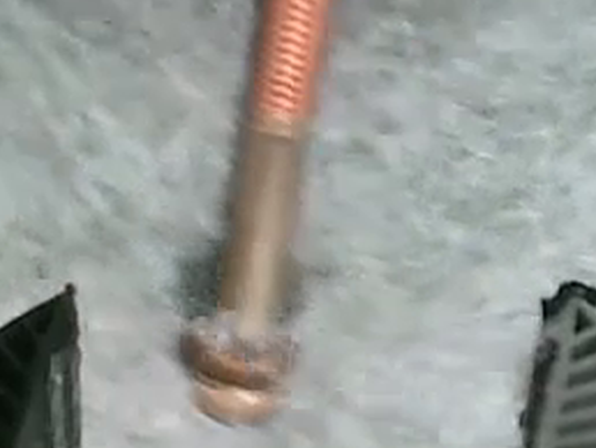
Tell me the distance between the camera and point <398, 220>. Reply in plain English. -> About 15.5 centimeters.
Tell me the distance between the camera and the copper bolt at <264, 169>. Reply in plain English. -> About 14.9 centimeters.
Tell me the distance between the camera and point <377, 222>. Reply in plain English. -> About 15.5 centimeters.
Tell me the distance between the camera and point <569, 160>. Reply in plain English. -> About 15.3 centimeters.
Tell me the distance between the camera and point <486, 151>. Reply in plain English. -> About 15.2 centimeters.
Tell me the distance between the camera and point <553, 114>. Reply in plain English. -> About 15.0 centimeters.
Need depth of point <497, 241> from the camera. Reply in plain English. -> About 15.8 centimeters from the camera.
How far into the scene is point <121, 155>, counting from the camera? Reply in plain English. -> Point <121, 155> sits about 14.6 centimeters away.
